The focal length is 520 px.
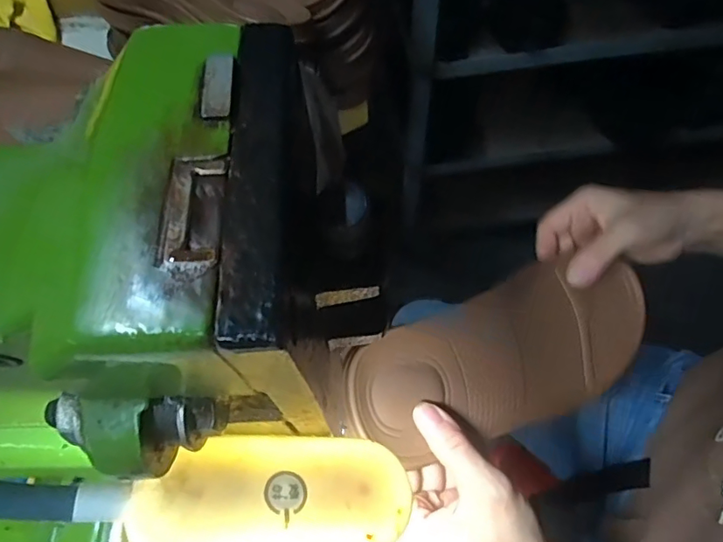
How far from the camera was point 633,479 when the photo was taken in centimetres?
43.7

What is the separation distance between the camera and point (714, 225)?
0.399 metres

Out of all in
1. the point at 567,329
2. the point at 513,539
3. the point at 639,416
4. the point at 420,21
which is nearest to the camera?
the point at 513,539

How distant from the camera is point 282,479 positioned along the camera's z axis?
0.143 metres

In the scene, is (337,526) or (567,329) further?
(567,329)

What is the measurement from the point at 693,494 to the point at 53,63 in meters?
0.582

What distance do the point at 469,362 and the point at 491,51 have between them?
60.4 cm

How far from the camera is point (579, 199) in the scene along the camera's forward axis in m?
0.419

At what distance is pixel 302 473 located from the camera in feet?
0.481

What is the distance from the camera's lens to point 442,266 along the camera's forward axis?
1.402 m

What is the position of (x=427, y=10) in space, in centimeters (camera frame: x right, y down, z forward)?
(9.0, -35.4, 71.3)

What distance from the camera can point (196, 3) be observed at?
1.429 ft

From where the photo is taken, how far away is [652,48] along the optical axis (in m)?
0.782

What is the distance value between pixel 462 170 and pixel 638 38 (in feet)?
1.152

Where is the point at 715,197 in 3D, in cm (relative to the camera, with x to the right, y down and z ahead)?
(27.2, -5.7, 39.8)

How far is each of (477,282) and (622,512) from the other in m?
1.041

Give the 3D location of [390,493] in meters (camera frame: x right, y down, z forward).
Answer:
(0.009, 0.066, 0.153)

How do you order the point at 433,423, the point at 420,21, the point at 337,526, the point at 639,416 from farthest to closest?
the point at 420,21
the point at 639,416
the point at 433,423
the point at 337,526

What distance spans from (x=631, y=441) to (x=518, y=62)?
0.560m

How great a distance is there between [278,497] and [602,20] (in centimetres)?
84.0

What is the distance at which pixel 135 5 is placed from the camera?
0.501 meters

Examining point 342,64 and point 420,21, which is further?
point 420,21
